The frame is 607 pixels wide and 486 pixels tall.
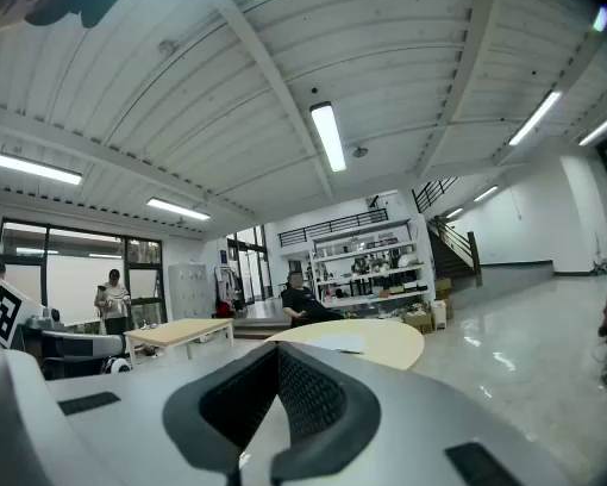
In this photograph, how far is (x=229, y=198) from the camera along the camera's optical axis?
3239 millimetres

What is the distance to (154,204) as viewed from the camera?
6.626ft

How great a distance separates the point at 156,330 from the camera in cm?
153.8

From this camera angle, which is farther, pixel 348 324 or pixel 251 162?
pixel 251 162

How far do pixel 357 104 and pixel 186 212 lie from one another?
290.1 cm

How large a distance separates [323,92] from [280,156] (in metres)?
1.073

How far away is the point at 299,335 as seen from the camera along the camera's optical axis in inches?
47.07

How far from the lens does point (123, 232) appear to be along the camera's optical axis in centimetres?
275.3

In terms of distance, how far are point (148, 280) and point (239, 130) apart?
12.683 feet

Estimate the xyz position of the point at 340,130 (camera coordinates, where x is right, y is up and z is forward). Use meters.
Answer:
(0.499, 1.425, 2.099)

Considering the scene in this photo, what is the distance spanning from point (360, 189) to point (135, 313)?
5541mm

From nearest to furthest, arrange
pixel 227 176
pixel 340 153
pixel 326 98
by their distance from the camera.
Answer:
pixel 326 98 < pixel 340 153 < pixel 227 176

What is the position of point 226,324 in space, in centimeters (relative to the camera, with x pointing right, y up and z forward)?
(-93.9, -101.4, 196.4)

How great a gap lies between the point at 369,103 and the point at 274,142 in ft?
3.958

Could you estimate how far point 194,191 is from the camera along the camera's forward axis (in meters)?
2.518

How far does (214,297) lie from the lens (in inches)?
187.27

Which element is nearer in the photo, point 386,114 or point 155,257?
point 386,114

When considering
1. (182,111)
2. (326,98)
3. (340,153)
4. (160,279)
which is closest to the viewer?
(182,111)

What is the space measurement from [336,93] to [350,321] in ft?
7.031

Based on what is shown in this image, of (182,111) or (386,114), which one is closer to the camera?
(182,111)

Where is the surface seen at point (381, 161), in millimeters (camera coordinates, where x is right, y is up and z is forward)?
(1373, 1418, 2934)

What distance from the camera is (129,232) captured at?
2882 millimetres

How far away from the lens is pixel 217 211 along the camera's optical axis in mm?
3642
